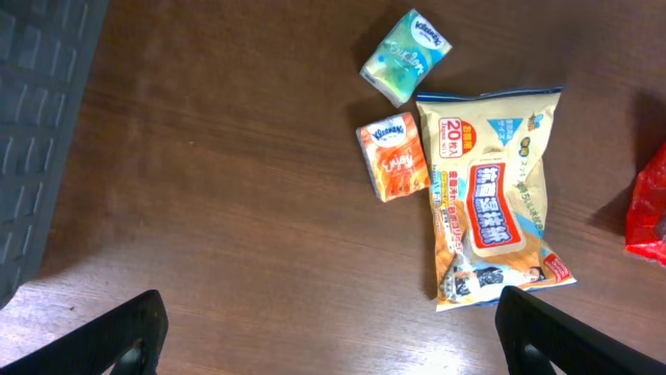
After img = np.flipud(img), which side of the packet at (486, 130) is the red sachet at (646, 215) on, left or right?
right

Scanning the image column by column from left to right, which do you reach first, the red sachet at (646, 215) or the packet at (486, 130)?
the packet

